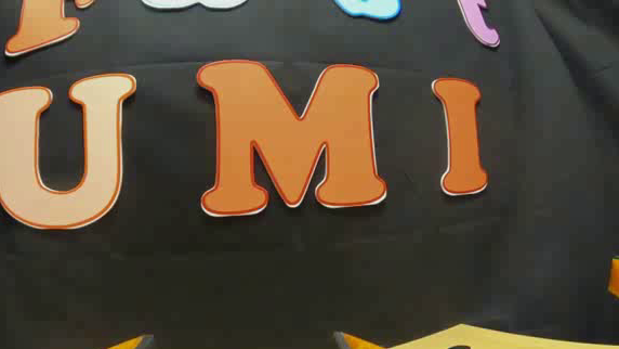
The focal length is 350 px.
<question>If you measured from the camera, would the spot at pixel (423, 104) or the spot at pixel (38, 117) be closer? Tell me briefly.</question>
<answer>The spot at pixel (38, 117) is in front.</answer>
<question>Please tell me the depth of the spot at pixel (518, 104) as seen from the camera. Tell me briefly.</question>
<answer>Estimated at 86.7 centimeters.</answer>
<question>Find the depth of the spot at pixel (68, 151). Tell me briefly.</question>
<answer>I'd say 52.6 centimeters.</answer>
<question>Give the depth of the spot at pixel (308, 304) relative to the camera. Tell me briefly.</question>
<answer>It's roughly 66.4 centimeters from the lens.</answer>
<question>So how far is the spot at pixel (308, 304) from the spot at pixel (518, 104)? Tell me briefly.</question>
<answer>approx 84.0 centimeters</answer>
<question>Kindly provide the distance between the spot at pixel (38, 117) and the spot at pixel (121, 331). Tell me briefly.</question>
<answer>About 51.1 centimeters.</answer>
